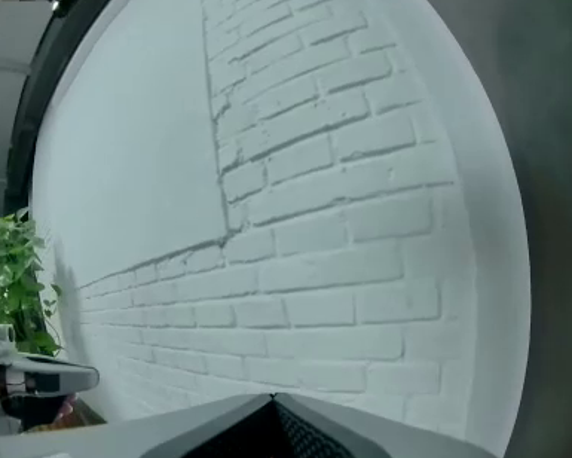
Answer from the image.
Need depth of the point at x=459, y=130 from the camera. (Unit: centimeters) 26.7 cm
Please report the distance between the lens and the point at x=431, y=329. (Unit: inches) 10.5 in
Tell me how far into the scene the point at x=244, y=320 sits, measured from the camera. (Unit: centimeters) 40.3 cm
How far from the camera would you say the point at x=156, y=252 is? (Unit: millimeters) 528 mm
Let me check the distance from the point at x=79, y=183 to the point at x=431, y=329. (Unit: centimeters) 138.5 cm
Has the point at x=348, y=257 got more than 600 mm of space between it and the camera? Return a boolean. false
